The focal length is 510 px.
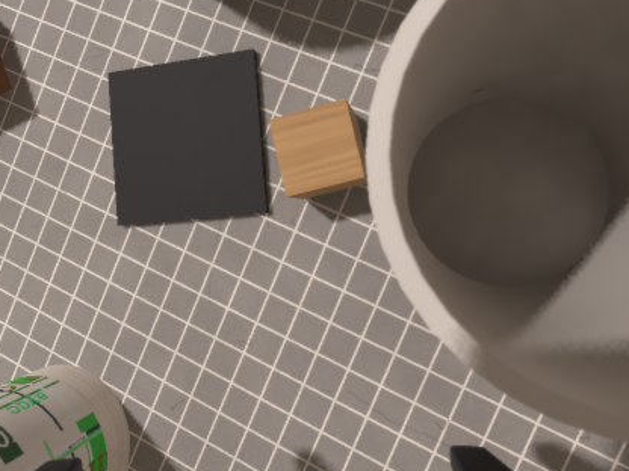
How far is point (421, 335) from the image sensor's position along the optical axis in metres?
0.179

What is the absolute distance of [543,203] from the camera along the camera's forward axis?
0.166 m

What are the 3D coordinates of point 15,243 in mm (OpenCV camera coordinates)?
(-124, 4, 210)

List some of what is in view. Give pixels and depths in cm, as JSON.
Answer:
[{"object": "block", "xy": [319, 150], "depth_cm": 15.8}, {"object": "tile", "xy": [188, 139], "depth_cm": 18.9}]

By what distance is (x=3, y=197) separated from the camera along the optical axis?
0.210 meters

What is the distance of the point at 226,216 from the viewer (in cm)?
19.1

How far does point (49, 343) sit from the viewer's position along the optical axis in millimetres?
208

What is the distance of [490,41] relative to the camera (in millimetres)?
103

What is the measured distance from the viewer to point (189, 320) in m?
0.196

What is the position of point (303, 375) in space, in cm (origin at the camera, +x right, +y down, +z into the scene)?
(-0.4, 5.0, 18.8)

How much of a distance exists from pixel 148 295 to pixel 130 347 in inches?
0.87

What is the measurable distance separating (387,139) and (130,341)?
16.7 cm

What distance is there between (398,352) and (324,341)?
2.6 cm

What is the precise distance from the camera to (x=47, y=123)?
0.205 metres

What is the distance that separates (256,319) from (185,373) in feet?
0.116
